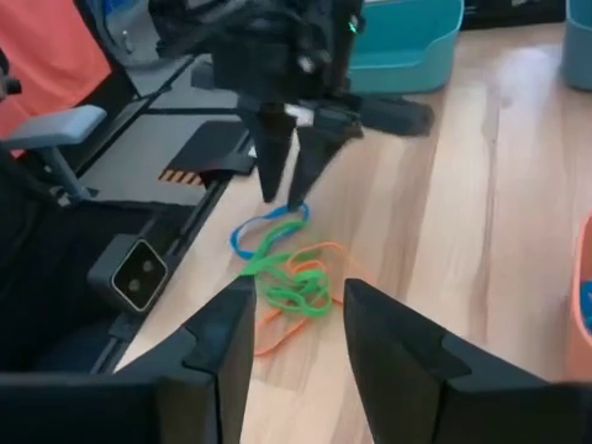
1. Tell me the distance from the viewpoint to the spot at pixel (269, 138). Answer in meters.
0.302 meters
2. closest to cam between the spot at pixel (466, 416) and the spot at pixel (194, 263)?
the spot at pixel (466, 416)
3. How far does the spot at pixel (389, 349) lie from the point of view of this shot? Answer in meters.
0.080 meters
